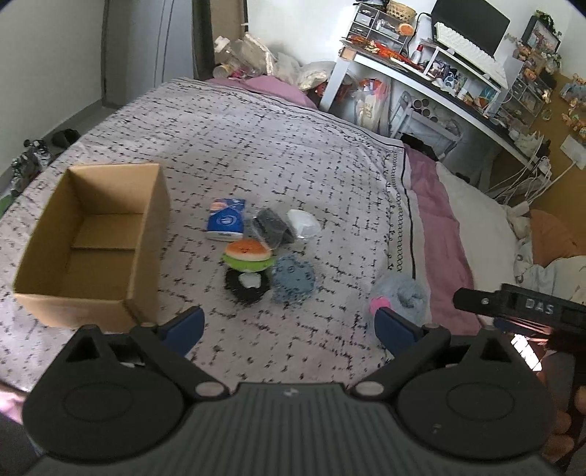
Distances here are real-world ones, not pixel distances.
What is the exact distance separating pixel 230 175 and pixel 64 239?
289 mm

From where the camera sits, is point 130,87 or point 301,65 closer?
point 301,65

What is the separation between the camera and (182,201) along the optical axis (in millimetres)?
398

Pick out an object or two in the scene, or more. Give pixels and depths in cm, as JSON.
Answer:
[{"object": "box", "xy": [92, 238], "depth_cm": 31.0}]

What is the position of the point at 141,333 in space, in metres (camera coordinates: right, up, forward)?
(-0.052, -0.031, 0.081)

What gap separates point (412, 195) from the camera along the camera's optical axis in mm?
588

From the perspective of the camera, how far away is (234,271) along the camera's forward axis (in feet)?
1.061

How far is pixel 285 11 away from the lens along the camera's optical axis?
0.850 m

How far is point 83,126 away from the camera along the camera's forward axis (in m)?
1.123

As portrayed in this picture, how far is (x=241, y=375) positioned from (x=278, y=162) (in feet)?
1.239

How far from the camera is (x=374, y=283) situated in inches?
15.35

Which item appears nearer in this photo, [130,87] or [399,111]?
[399,111]

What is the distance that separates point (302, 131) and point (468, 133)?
963 millimetres

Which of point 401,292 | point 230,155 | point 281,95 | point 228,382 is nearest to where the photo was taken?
point 228,382

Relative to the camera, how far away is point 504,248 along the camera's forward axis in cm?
61.0

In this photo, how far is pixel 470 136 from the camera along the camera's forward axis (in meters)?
1.038

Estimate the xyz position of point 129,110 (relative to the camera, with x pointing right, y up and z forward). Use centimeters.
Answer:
(-39.0, 32.6, 52.1)

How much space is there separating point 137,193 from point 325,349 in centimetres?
31.6
